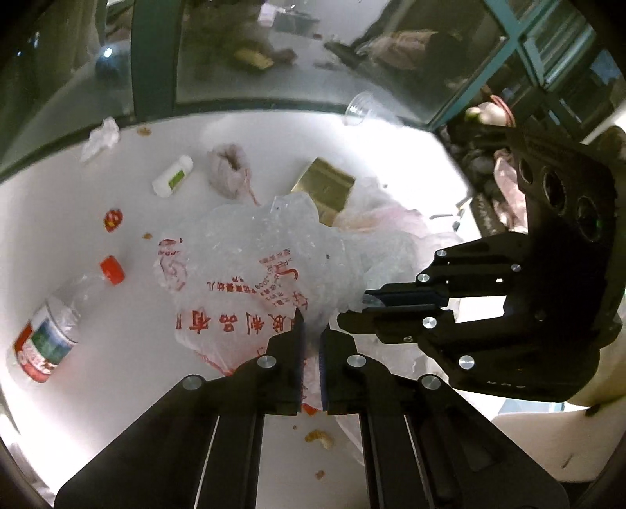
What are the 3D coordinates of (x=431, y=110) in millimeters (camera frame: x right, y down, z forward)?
(393, -471, 612)

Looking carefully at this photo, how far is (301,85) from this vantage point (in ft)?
1.369

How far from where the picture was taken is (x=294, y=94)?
0.437 meters

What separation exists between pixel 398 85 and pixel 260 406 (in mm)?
688

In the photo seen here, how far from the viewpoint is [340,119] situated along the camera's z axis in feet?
1.652

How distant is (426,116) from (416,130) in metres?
0.080

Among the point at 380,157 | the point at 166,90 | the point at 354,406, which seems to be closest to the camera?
the point at 354,406

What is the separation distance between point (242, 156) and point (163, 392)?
310 mm

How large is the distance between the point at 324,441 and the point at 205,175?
0.391 m

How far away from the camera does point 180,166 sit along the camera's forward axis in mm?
279

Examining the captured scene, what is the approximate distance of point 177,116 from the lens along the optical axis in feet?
1.127

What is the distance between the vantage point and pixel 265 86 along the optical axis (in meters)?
0.390

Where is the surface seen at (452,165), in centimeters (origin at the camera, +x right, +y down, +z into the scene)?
(46.4, -29.4, 65.4)

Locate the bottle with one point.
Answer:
(47,337)

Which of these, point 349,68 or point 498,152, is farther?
point 498,152

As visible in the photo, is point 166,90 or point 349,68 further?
point 349,68

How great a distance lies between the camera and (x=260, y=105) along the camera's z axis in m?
0.414

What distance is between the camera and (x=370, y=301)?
0.132 meters
